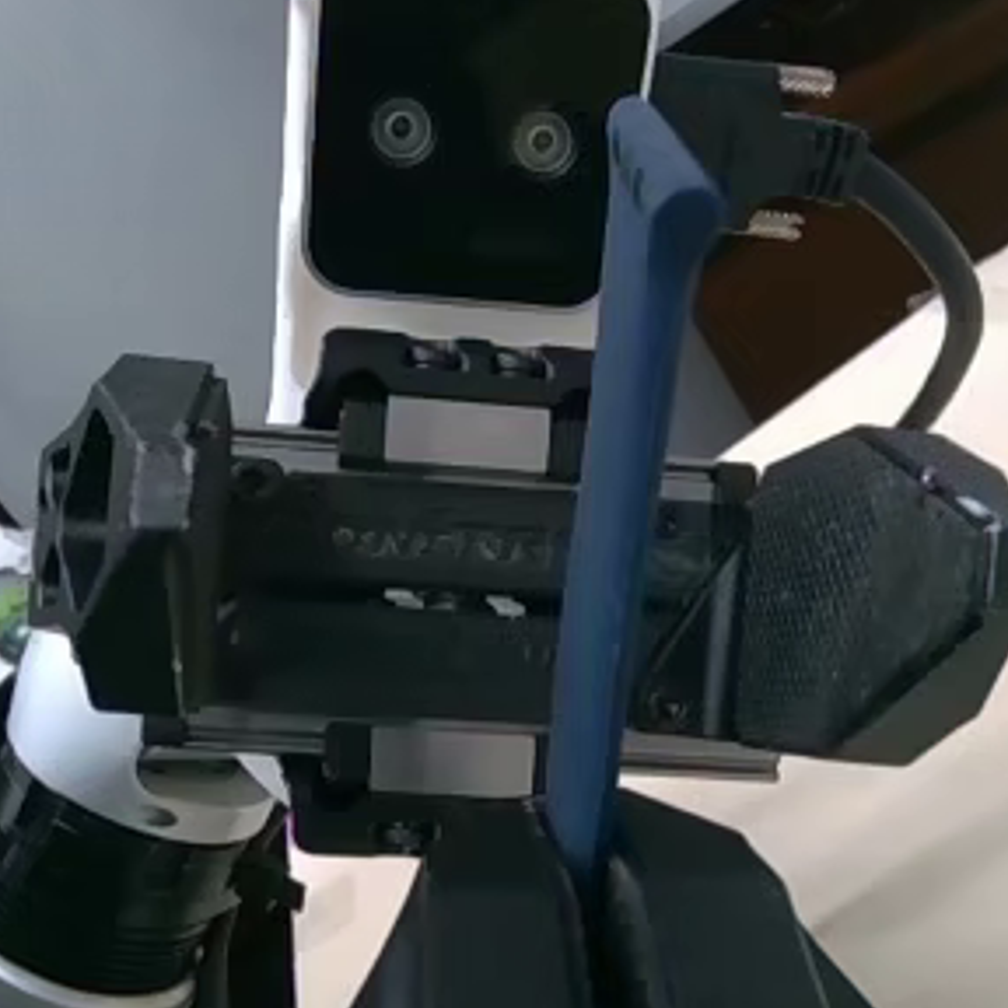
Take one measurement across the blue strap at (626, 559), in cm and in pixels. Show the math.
Real size: about 4.3 cm
Endpoints: (594, 874), (670, 129)
Size in pixels = sqrt((670 - 594)^2 + (874 - 129)^2) = 749 px
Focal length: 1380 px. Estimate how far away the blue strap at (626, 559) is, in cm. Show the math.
Distance from the camera = focal length * real size / size in pixels = 1380 * 4.3 / 749 = 7.9 cm
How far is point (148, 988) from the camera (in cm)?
30.7
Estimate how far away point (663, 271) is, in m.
0.073
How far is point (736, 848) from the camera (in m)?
0.081
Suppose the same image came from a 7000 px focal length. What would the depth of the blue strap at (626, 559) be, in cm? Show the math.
Distance from the camera = focal length * real size / size in pixels = 7000 * 4.3 / 749 = 40.2 cm
